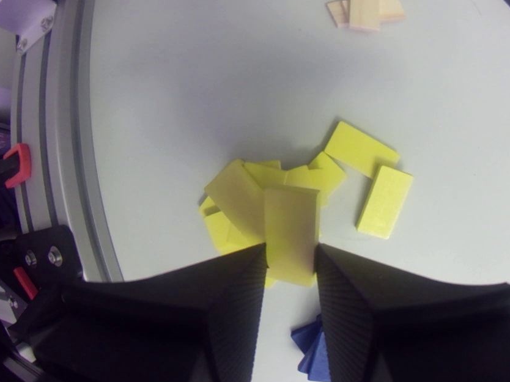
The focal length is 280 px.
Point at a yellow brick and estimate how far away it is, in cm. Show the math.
Location: (288, 222)
Edges: (265, 235), (318, 235)
Size in pixels = 318 - 265 = 53 px
Real size ≈ 2.4 cm
Distance = focal length · real size / size in pixels = 280 · 2.4 / 53 = 12.7 cm
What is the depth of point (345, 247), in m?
0.168
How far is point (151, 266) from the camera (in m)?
0.175
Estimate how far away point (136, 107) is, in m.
0.171
